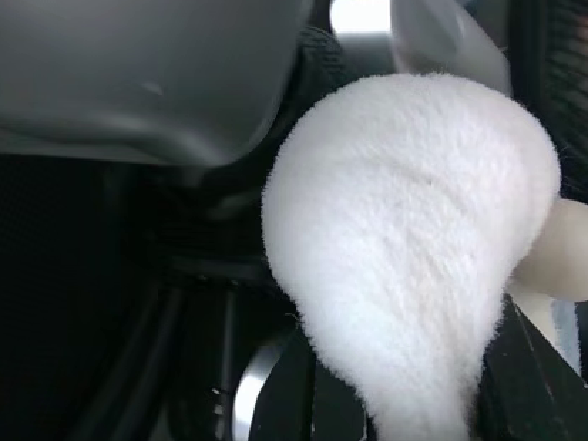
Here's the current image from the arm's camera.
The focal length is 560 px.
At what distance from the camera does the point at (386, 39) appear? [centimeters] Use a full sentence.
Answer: From the lens, the point at (386, 39) is about 27.6 centimeters away.
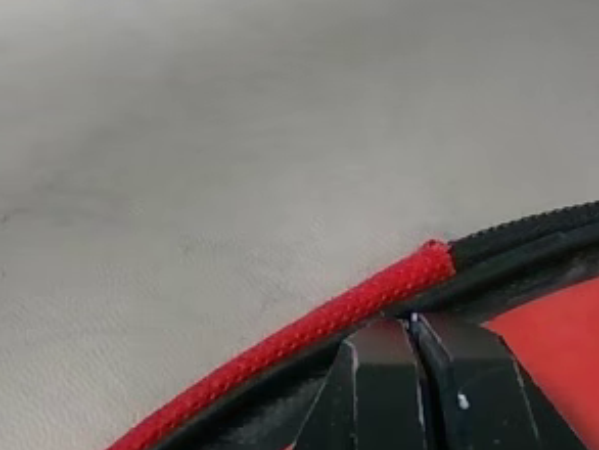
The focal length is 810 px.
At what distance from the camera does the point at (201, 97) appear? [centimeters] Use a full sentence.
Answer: From the lens, the point at (201, 97) is about 15.0 centimeters away.
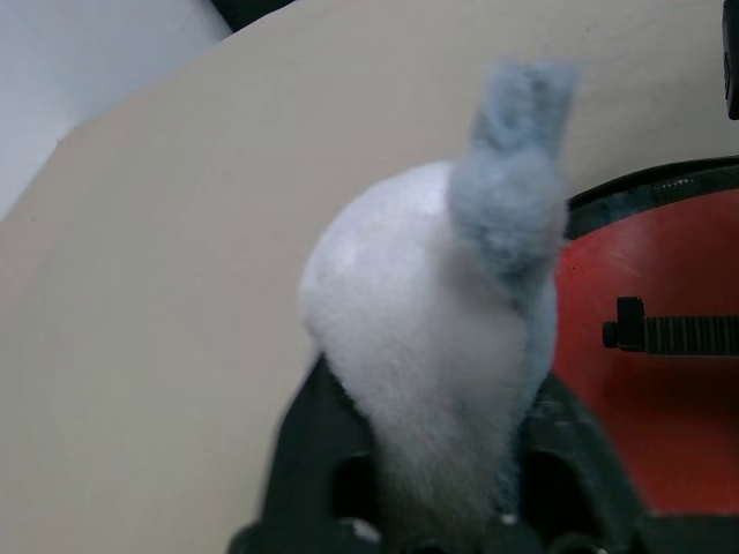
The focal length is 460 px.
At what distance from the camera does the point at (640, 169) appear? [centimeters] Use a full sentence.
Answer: From the lens, the point at (640, 169) is about 18.5 centimeters away.
